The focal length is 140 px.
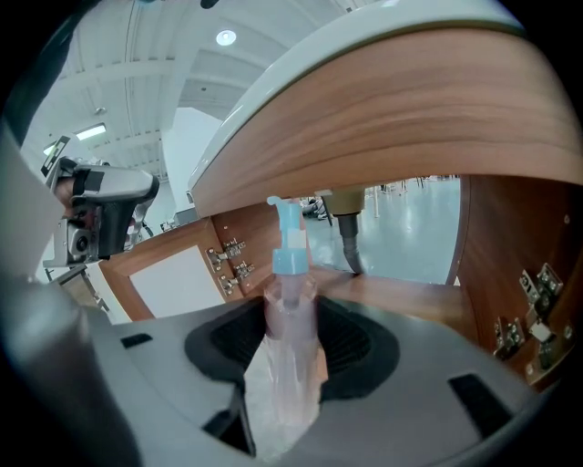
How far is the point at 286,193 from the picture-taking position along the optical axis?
0.10 meters

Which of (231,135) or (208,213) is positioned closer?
(231,135)

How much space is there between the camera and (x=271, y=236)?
1.527 feet

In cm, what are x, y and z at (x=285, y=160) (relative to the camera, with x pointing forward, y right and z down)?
(8.9, -0.4, -5.0)

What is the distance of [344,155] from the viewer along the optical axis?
2.50 inches

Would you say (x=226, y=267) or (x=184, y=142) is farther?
(x=184, y=142)

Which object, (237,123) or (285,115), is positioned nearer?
(285,115)

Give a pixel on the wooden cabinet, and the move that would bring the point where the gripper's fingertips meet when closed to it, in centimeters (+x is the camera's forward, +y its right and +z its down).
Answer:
(410, 292), offset (13.0, 27.3, 8.2)

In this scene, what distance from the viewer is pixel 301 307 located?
0.281 ft

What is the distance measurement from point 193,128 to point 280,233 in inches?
165.49

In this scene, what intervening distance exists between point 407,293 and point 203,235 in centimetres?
48.2

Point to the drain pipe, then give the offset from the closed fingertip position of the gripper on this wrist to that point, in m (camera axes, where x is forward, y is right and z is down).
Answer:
(349,240), offset (0.166, 0.127, -0.036)

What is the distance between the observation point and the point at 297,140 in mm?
77

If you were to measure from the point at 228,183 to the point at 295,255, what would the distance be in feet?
0.40

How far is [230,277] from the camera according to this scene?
0.34 meters

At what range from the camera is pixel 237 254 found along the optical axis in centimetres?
37.2

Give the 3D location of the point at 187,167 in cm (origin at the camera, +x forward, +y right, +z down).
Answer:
(246.4, -231.7, -143.7)

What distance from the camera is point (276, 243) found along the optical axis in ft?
1.59

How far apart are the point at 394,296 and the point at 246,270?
0.39m
